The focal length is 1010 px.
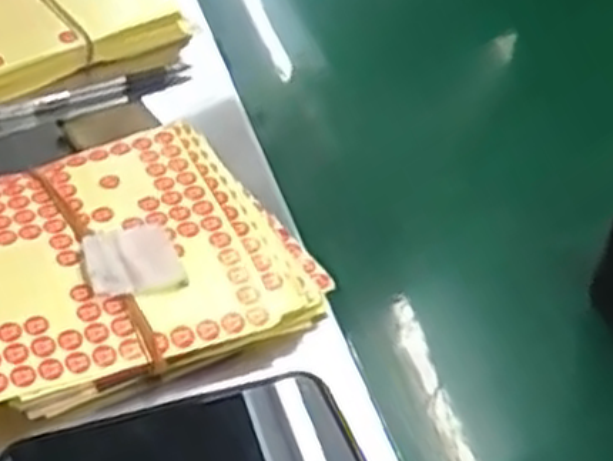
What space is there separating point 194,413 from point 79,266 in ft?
0.354

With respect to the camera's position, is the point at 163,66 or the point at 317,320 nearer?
the point at 317,320

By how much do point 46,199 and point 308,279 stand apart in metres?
0.160

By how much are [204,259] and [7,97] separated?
221mm

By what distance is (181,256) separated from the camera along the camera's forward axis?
56.5cm

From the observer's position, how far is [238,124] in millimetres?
1748

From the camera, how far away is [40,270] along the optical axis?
542 millimetres

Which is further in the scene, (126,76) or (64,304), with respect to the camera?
(126,76)

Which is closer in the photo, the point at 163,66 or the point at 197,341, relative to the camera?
the point at 197,341

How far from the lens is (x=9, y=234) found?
1.855ft

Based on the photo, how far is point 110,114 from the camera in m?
0.658

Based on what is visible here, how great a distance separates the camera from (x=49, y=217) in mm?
575

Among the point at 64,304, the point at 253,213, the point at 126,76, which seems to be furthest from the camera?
the point at 126,76

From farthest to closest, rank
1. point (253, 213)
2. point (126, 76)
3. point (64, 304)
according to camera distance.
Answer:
point (126, 76) → point (253, 213) → point (64, 304)

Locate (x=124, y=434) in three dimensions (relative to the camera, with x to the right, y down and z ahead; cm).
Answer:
(-9.0, 10.1, 49.0)

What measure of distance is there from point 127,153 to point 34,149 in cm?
11.0

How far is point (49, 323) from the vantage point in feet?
1.682

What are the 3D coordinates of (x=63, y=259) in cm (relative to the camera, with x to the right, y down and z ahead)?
(-13.4, 1.5, 54.8)

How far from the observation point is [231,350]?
0.545m

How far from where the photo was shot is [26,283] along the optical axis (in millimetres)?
533

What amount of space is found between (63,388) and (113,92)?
28.4 centimetres

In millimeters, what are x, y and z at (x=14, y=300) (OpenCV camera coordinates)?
(-153, 36, 520)

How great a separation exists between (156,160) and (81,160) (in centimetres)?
4.9
